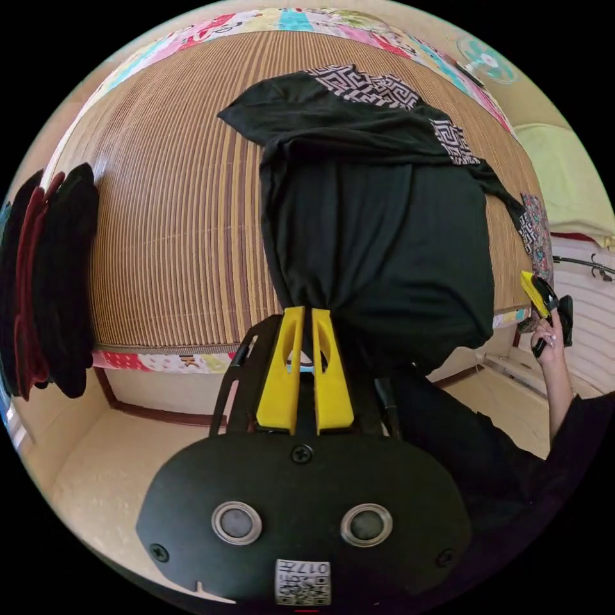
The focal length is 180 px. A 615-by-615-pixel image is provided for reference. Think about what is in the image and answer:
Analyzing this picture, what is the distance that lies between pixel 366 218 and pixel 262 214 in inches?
6.60

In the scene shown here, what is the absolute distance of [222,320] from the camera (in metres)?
0.276

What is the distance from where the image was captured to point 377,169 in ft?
0.825

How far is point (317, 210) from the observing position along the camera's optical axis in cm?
25.6

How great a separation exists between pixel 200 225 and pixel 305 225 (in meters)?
0.172

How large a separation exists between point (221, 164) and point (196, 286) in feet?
0.700

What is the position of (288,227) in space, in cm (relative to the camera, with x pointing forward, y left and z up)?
(25.3, 3.4, 12.8)

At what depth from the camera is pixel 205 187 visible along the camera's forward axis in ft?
0.737

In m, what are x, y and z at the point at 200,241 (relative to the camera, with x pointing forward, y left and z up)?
(0.245, 0.177, 0.114)

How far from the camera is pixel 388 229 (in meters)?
0.269

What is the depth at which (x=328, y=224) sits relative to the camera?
0.856 feet

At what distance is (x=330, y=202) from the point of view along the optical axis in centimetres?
25.4

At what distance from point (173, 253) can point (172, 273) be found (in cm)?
3.4

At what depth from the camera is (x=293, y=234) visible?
258 millimetres

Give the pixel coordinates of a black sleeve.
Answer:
(587,423)
